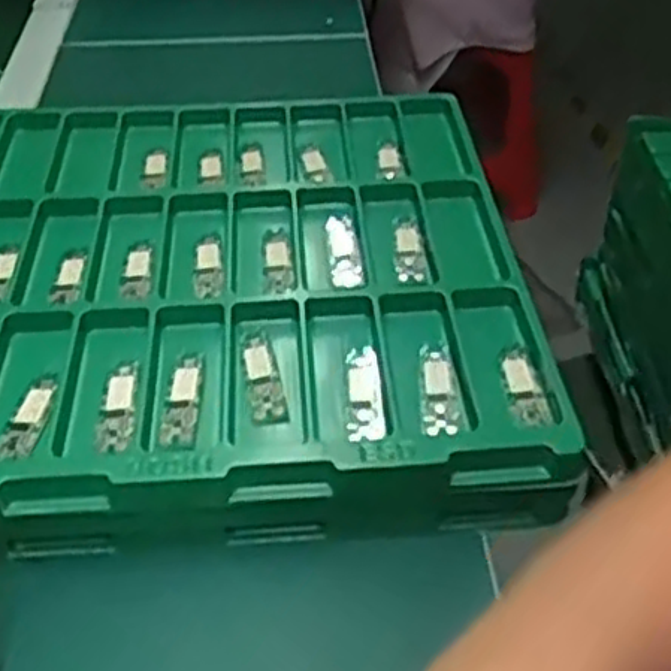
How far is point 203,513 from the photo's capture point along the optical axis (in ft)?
1.507

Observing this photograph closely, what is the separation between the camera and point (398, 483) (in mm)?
456

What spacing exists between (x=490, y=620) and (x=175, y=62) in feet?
2.656

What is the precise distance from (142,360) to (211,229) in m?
0.127

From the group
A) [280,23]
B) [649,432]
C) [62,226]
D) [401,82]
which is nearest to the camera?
[62,226]

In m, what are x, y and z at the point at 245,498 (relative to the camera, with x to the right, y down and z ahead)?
(-0.042, 0.077, 0.454)

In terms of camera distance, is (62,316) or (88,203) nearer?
(62,316)

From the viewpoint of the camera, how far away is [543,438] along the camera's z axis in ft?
1.490

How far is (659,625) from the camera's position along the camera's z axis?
0.270 metres

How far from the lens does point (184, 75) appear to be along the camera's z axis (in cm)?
96.7

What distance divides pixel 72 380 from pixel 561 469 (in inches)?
10.03

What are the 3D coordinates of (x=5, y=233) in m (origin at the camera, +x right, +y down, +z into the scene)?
(-0.210, -0.065, 0.601)

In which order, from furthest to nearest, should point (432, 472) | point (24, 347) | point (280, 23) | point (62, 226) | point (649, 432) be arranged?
point (280, 23)
point (649, 432)
point (62, 226)
point (24, 347)
point (432, 472)

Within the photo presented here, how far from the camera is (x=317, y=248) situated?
1.974 feet

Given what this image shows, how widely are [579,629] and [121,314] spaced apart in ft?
1.115

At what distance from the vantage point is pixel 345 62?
886mm

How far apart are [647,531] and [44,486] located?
269 millimetres

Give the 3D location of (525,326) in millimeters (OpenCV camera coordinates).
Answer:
(108, -5, 536)

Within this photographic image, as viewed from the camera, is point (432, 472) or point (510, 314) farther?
point (510, 314)

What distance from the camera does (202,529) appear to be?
468 mm

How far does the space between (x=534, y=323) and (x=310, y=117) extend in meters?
0.278

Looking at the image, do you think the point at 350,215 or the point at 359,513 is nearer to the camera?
the point at 359,513

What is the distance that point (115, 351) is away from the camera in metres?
0.522
